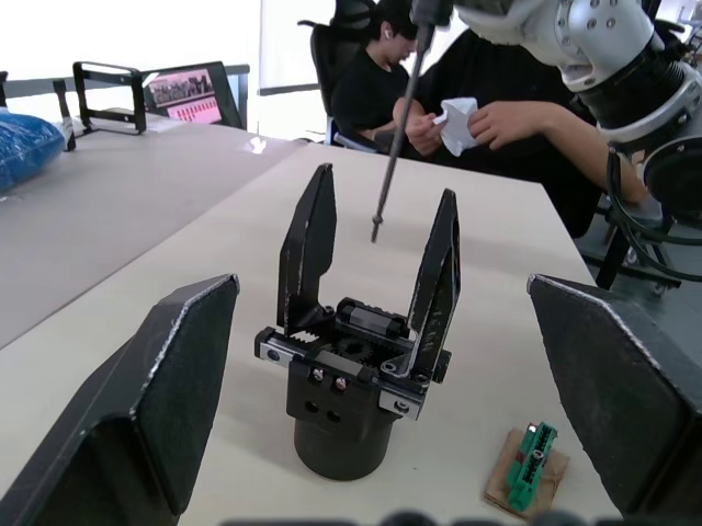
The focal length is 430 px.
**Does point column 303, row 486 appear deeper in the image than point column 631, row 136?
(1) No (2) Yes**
1

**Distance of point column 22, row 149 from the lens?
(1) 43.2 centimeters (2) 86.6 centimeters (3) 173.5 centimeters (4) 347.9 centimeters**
1

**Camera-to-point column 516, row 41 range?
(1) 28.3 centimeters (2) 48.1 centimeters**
1

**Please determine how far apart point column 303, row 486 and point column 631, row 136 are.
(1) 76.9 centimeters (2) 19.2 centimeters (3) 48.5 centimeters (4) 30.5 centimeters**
4

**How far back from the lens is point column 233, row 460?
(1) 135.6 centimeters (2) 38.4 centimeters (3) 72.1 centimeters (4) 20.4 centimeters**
4

